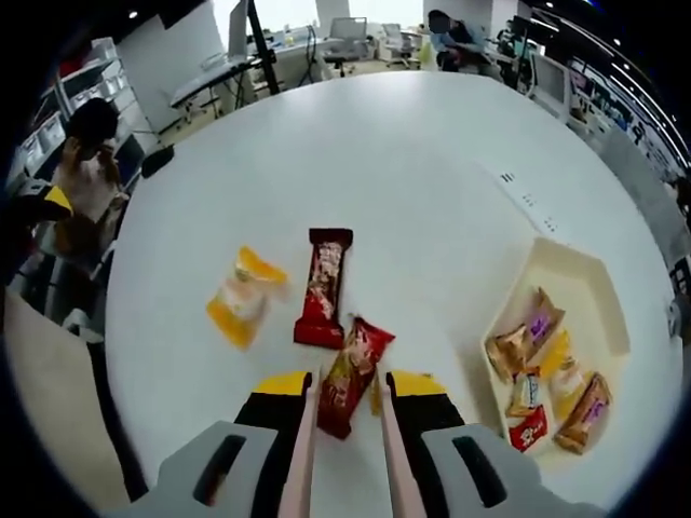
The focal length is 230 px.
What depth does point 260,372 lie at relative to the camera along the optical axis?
5.99 inches

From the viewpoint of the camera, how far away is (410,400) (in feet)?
0.253

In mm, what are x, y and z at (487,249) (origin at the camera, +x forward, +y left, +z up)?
(186, -129, 15)

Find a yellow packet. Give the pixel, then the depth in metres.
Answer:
(240, 303), 0.160 metres

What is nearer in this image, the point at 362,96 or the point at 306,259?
the point at 306,259

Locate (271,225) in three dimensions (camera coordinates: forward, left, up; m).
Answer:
(0.217, 0.078, 0.041)

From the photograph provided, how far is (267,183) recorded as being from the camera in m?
0.248

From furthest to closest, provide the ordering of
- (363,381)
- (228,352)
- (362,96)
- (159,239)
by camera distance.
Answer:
(362,96) > (159,239) > (228,352) > (363,381)

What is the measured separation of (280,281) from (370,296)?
0.071 m

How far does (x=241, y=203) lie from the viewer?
23.7cm

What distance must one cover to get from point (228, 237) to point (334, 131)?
0.215 meters

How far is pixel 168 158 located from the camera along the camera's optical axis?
0.337 metres

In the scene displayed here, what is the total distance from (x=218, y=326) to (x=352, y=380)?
0.399ft

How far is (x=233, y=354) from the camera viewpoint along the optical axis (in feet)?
0.523

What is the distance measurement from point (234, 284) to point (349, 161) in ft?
0.623

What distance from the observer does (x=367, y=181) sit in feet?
0.769

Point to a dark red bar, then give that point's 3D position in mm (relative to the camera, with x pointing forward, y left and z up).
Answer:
(321,285), at (169, 21, -14)

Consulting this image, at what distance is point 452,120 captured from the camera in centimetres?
30.3

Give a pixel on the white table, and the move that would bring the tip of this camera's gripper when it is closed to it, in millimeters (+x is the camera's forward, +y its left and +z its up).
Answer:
(410, 183), offset (102, -54, 144)

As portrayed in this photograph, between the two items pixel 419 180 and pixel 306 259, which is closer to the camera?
pixel 306 259

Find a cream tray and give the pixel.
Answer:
[574, 282]

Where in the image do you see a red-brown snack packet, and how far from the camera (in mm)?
(352,370), 140 mm
